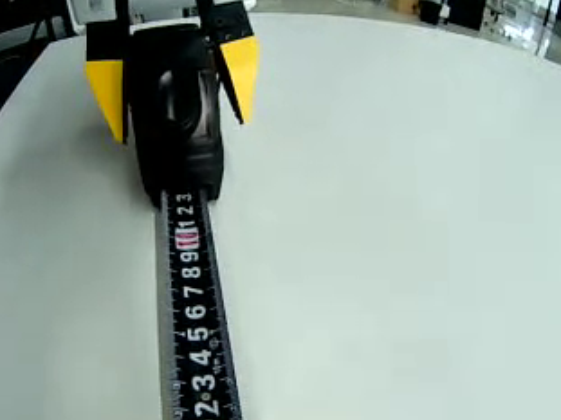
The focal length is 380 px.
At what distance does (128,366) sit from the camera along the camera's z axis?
0.437 feet

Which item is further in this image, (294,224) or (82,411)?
(294,224)

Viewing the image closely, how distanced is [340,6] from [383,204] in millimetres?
4147

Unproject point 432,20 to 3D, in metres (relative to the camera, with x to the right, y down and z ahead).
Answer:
(1.859, -2.227, 3.861)

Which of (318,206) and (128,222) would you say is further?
(318,206)

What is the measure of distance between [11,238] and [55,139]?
0.343ft

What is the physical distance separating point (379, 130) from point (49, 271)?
0.803ft

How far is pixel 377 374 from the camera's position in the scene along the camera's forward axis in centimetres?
14.4

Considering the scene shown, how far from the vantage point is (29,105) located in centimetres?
29.5

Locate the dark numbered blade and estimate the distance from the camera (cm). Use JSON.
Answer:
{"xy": [197, 334], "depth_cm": 13.6}

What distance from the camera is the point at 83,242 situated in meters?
0.178

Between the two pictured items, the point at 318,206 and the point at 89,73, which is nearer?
the point at 89,73

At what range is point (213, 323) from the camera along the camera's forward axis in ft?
0.459

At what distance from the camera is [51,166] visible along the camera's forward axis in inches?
8.84

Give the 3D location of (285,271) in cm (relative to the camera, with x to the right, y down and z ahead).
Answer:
(0.3, 2.8, 17.8)

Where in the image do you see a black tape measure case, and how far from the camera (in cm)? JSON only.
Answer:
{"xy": [184, 110], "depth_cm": 17.3}

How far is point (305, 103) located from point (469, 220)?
0.516ft

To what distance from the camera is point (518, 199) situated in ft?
0.819

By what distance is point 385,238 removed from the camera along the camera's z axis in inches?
7.90
